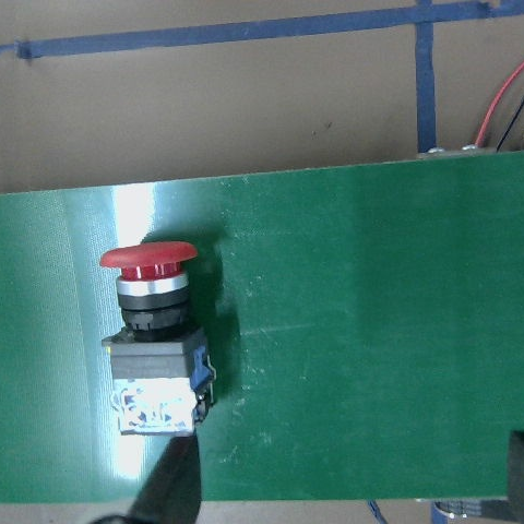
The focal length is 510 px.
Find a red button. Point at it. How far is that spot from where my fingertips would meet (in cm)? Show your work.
Where the fingertips would meet: pixel (350, 444), depth ≈ 16.0 cm
Red button: pixel (152, 261), depth ≈ 21.3 cm
Ahead = object depth - fingertip depth = 21.3 - 16.0 = 5.3 cm
Right of the fingertips ≈ -7.9 cm
Down from the fingertips ≈ -5.8 cm
Total distance = √(ahead² + right² + down²) = √(5.3² + (-7.9)² + (-5.8)²) = 11.1 cm
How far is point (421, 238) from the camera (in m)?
0.223
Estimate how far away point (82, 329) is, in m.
0.240
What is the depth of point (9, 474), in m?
0.247
